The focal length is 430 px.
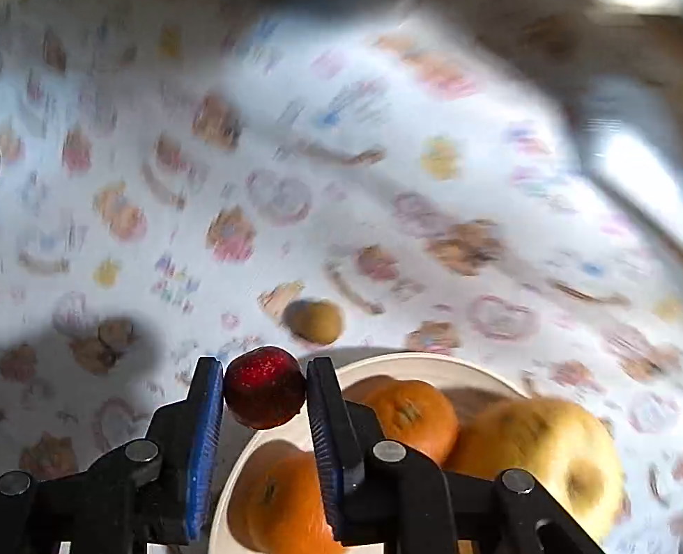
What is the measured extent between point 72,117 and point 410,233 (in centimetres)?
22.2

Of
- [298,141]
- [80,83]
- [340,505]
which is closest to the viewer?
[340,505]

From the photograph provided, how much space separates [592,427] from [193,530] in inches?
7.02

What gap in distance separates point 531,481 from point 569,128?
0.137 m

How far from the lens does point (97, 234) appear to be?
0.786 ft

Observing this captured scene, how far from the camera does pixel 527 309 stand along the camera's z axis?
19.3 cm

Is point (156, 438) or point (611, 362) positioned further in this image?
point (611, 362)

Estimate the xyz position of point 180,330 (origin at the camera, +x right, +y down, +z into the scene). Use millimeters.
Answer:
(-88, 30, 222)

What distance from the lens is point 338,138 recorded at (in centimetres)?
16.8

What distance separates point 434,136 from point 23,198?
10.62 inches

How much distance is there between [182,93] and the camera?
0.587ft

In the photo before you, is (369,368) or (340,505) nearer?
(340,505)

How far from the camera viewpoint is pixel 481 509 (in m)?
0.070

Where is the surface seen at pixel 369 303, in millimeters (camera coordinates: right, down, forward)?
(15, 14, 236)

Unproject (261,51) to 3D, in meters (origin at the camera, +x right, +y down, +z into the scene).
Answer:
(-0.030, -0.091, 0.154)

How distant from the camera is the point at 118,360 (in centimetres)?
20.1

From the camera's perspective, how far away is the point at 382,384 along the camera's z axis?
8.07 inches

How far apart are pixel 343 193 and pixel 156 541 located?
157mm

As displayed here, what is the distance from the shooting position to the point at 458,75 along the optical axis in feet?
0.534

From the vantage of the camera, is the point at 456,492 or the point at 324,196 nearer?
the point at 456,492

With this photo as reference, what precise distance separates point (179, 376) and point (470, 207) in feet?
0.534

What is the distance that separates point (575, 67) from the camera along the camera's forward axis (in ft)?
0.627

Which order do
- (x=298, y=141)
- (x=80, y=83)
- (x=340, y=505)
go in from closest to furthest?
(x=340, y=505) < (x=298, y=141) < (x=80, y=83)
